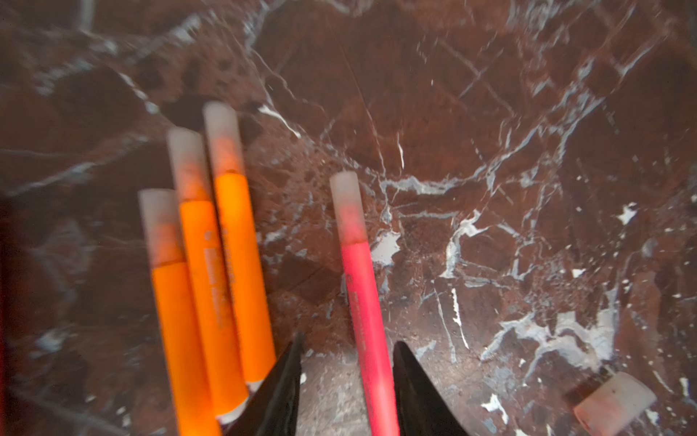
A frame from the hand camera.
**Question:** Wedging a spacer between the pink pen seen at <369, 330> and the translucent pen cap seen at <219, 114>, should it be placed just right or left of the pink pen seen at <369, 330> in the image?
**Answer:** Left.

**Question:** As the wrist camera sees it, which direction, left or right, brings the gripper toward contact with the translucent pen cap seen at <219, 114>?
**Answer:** Left.

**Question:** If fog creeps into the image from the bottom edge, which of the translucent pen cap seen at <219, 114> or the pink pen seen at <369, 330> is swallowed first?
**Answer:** The pink pen.

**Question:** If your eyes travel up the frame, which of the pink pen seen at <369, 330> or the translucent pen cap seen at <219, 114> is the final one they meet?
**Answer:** The translucent pen cap.

